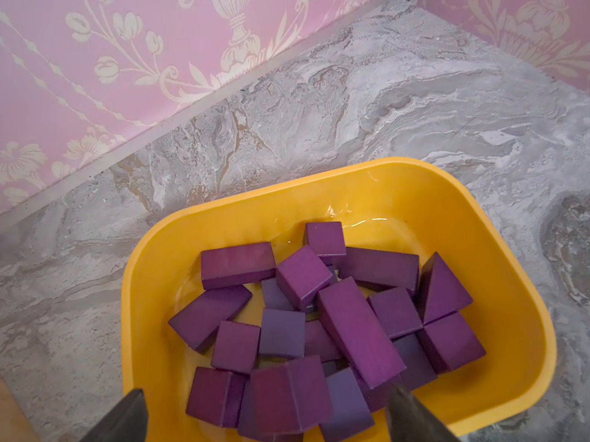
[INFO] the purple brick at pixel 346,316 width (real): 1.3 inches
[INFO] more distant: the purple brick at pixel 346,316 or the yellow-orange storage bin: the yellow-orange storage bin
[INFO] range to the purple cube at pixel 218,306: 8.9 inches
